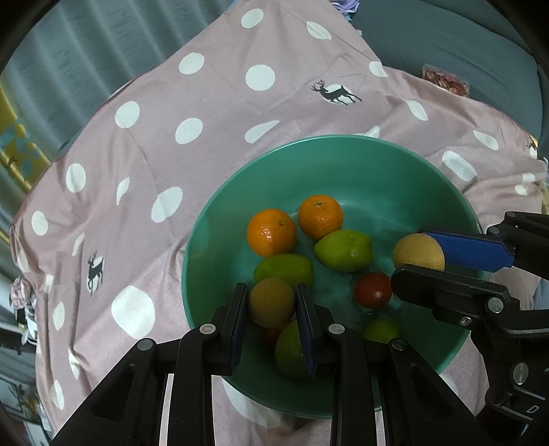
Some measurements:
Between the pink cloth near (154, 154) and the green bowl near (395, 154), the lens is nearest to the green bowl.
The distance from the camera to the red fruit near (372, 290) comes out to 14 centimeters.
When pixel (207, 170) and the tan round fruit near (271, 302) are compared by distance to the camera, the closer is the tan round fruit near (271, 302).
The estimated depth of pixel (340, 265) from the camera is 16 centimeters.
Pixel (345, 62) sits deeper in the scene than pixel (358, 281), by 18 centimeters.
In this image, the depth of pixel (250, 277) is roughly 19 centimeters.
The distance from the camera to pixel (150, 118) comes out to 38 centimeters.
